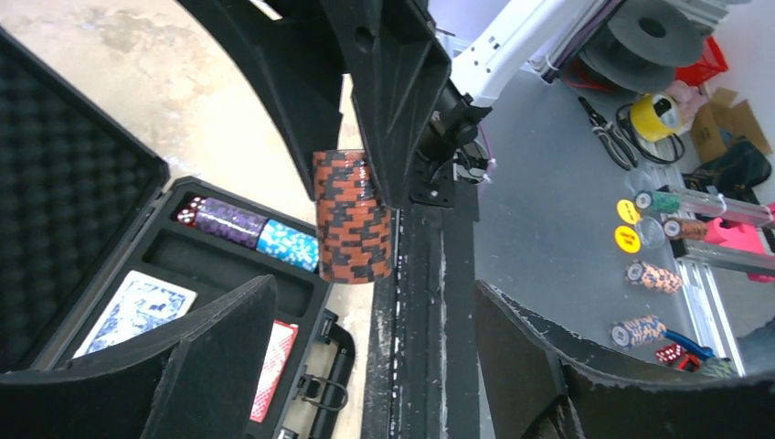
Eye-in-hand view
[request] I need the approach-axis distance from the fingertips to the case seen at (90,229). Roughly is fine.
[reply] 17 centimetres
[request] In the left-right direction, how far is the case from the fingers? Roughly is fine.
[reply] 29 centimetres left
